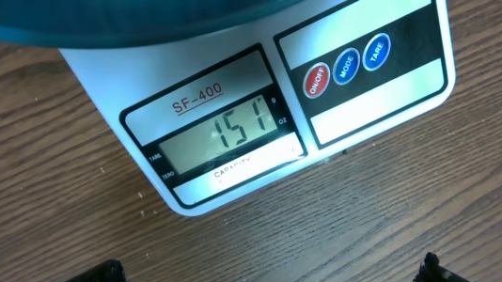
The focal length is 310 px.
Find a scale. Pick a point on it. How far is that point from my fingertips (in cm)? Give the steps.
Where the fingertips would meet: pixel (273, 278), depth ≈ 9.5 cm
Scale: pixel (232, 104), depth ≈ 13.4 cm
Ahead = object depth − fingertip depth = 13.4 − 9.5 = 3.9 cm
Right of the fingertips ≈ -1.8 cm
Down from the fingertips ≈ -6.2 cm
Total distance = √(ahead² + right² + down²) = √(3.9² + (-1.8)² + (-6.2)²) = 7.5 cm
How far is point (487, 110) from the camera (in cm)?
16.6
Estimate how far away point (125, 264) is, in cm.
17.7
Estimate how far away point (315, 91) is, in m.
0.137
